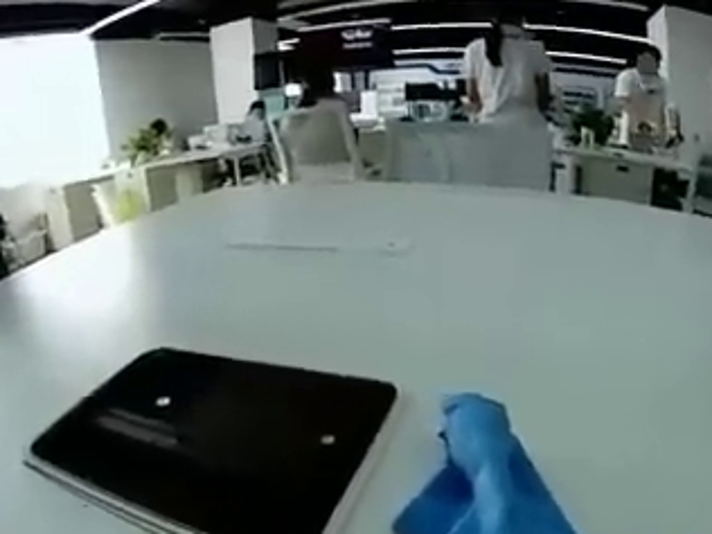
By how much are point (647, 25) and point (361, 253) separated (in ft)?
23.059

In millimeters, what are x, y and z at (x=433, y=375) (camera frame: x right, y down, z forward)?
(57, 77, 334)

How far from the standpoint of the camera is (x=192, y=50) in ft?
20.696

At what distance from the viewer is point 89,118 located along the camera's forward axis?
4.963 m

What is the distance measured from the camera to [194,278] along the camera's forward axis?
1.957 feet

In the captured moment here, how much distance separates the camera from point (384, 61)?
3.027 m

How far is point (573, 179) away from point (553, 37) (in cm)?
440.9

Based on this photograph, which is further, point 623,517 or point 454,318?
point 454,318

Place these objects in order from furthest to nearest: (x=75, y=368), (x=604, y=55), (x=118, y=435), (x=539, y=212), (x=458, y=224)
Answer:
(x=604, y=55) > (x=539, y=212) > (x=458, y=224) > (x=75, y=368) > (x=118, y=435)

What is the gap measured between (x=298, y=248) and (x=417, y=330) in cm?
32.2

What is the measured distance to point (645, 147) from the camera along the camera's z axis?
3.225m

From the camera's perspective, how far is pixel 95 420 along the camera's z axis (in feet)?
0.958

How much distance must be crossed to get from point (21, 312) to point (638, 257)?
2.904ft

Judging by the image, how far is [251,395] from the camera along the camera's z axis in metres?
0.315

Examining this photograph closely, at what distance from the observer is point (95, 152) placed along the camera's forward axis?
16.514 feet

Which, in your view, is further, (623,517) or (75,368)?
(75,368)

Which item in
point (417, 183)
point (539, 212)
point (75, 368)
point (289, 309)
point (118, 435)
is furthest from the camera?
point (417, 183)

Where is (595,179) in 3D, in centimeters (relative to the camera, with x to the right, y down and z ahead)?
(146.2, -60.2, 264.9)

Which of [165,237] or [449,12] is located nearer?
[165,237]

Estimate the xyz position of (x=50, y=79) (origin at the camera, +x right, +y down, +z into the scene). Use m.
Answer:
(-3.510, -2.455, 4.533)

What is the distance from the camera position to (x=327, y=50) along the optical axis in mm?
2971

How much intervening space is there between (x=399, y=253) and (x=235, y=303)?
233mm

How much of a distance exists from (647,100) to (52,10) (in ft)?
20.327
